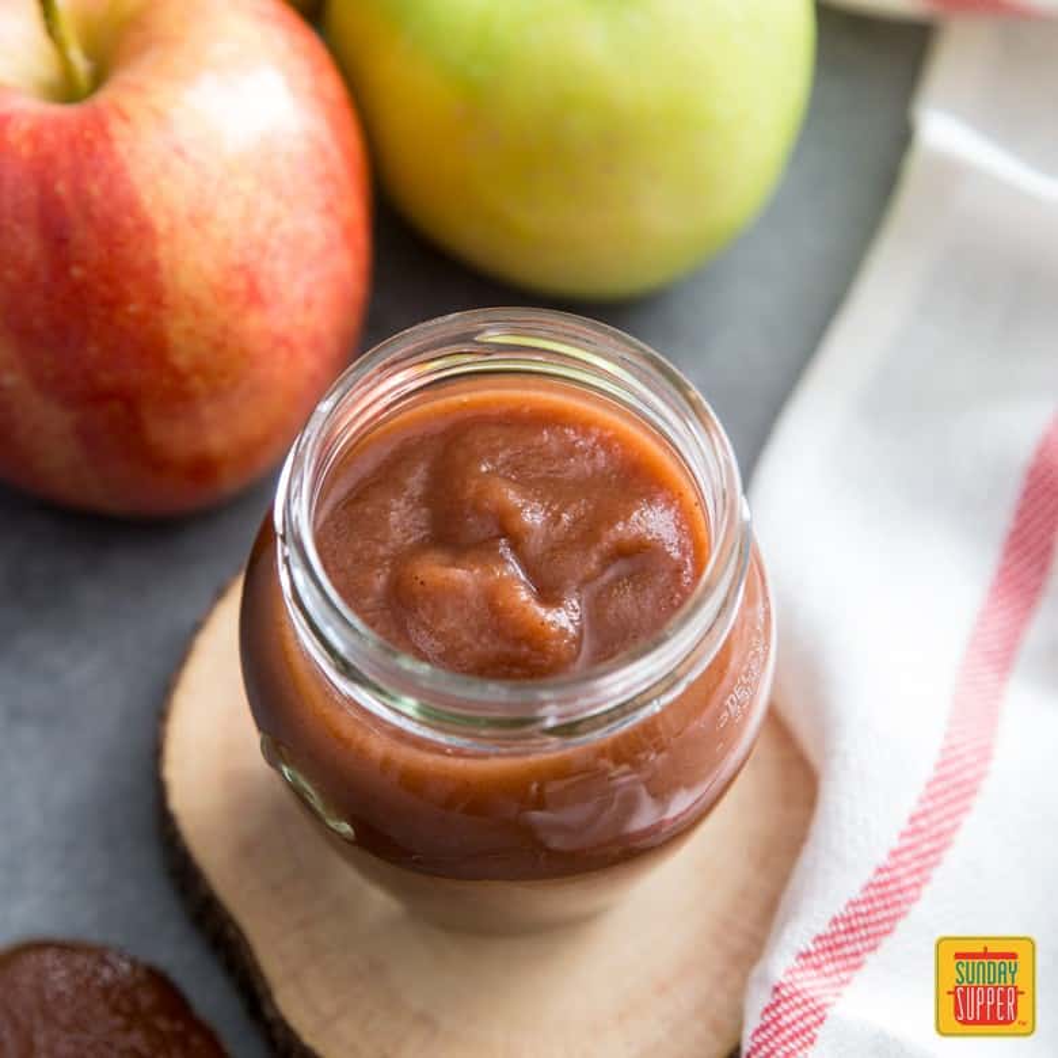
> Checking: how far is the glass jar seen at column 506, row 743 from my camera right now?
~31.4 cm
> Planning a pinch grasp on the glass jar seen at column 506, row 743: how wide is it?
~7.0 cm
